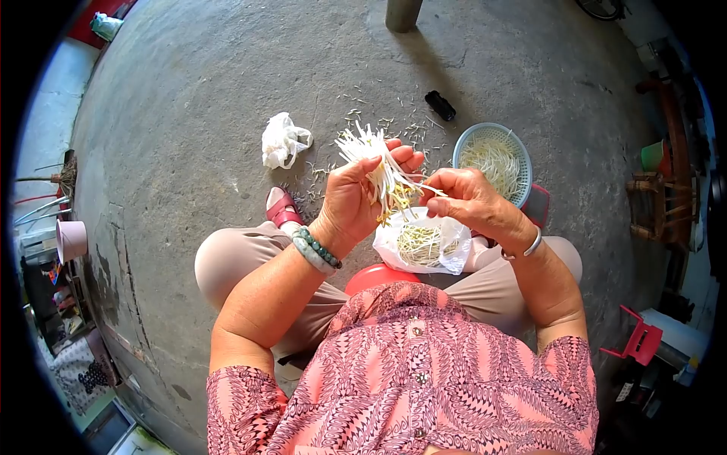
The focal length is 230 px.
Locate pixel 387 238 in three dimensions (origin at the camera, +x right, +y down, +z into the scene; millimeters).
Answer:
(46, 44, 665)

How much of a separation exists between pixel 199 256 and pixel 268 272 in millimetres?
127

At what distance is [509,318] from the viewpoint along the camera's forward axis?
1.185 ft

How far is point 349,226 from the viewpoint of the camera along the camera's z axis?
0.869 feet

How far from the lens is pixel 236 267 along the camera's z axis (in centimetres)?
26.1

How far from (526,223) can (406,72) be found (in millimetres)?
689

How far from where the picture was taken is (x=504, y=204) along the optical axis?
236 millimetres

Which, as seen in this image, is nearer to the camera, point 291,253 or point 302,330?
point 291,253

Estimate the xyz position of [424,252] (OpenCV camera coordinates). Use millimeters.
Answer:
(167, 92, 707)

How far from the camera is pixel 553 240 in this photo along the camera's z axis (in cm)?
33.2

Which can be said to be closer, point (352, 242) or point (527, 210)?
point (352, 242)

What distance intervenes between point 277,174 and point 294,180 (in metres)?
0.069

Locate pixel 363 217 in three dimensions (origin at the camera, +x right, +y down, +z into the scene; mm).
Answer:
(-8, -6, 273)

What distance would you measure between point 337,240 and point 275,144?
54.0cm

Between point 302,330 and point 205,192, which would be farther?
point 205,192

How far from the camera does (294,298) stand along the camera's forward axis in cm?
25.0

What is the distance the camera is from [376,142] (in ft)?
0.936

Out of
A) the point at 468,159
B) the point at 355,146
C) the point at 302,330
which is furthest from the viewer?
the point at 468,159

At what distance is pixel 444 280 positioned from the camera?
72.6 cm

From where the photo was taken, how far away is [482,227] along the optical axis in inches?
9.56

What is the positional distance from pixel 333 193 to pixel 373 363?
0.187 m

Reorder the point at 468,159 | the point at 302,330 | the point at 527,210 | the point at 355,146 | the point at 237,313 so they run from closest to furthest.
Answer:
the point at 237,313 → the point at 355,146 → the point at 302,330 → the point at 468,159 → the point at 527,210

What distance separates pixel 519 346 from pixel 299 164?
72.4 cm
